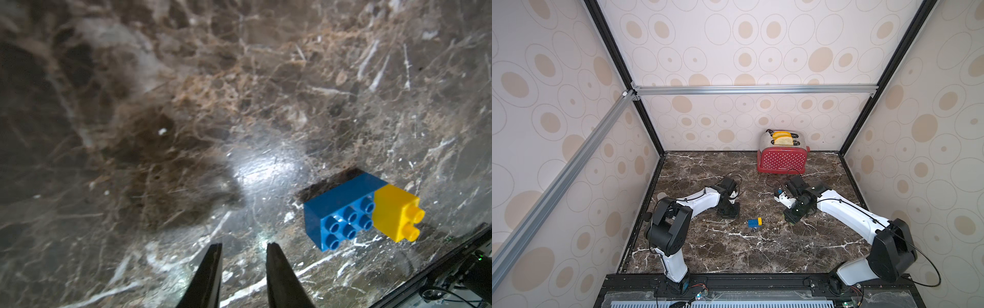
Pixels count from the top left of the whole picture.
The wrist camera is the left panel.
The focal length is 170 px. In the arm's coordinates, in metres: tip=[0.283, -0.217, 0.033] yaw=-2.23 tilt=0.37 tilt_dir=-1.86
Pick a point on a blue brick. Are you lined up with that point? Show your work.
Blue brick: at (343, 210)
Where the gripper would land: (231, 222)
Offset right in the picture ~ 0.078 m
Offset up in the picture ~ 0.002 m
Picture right, in the arm's axes = (cos(yaw), sin(yaw)) = (cos(-2.23), sin(-2.23)) = (-0.612, -0.790)
Picture up, in the arm's axes = (-sin(yaw), cos(yaw)) = (0.790, -0.612)
Move = offset right * picture right + offset up * picture up = 0.078 * (-0.612, -0.790) + 0.002 * (0.790, -0.612) = (-0.046, -0.063) m
Target = tip + move = (0.283, -0.217) + (-0.046, -0.063) = (0.237, -0.280) m
Distance to move = sqrt((-0.046)**2 + (-0.063)**2) = 0.078 m
Lined up (within 0.02 m)? 0.078 >= 0.02, so no
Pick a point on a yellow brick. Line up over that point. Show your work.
Yellow brick: at (393, 210)
Where the gripper would land: (231, 222)
Offset right in the picture ~ 0.106 m
Offset up in the picture ~ 0.005 m
Picture right, in the arm's axes = (cos(yaw), sin(yaw)) = (cos(-2.23), sin(-2.23)) = (-0.612, -0.790)
Picture up, in the arm's axes = (-sin(yaw), cos(yaw)) = (0.790, -0.612)
Move = offset right * picture right + offset up * picture up = 0.106 * (-0.612, -0.790) + 0.005 * (0.790, -0.612) = (-0.061, -0.087) m
Target = tip + move = (0.283, -0.217) + (-0.061, -0.087) = (0.222, -0.304) m
Distance to move = sqrt((-0.061)**2 + (-0.087)**2) = 0.106 m
Lined up before the move (within 0.02 m)? 0.106 >= 0.02, so no
